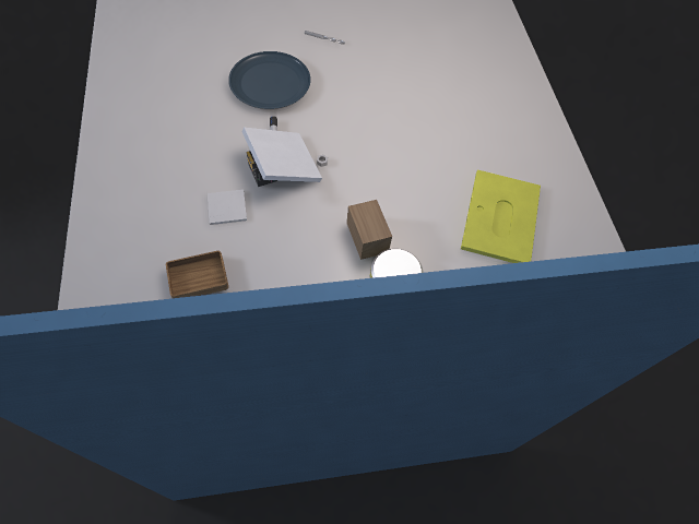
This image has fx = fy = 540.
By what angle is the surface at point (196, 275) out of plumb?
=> 90°.
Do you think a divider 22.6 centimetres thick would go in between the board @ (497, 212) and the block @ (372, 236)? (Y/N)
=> N.
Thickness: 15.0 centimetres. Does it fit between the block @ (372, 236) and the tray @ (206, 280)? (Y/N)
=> Y.
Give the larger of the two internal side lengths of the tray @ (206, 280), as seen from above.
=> 8.5 centimetres.
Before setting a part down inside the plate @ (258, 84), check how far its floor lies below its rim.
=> 1.0 centimetres.
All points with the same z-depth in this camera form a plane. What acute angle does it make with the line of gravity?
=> 60°.
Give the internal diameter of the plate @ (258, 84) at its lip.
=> 15.9 centimetres.
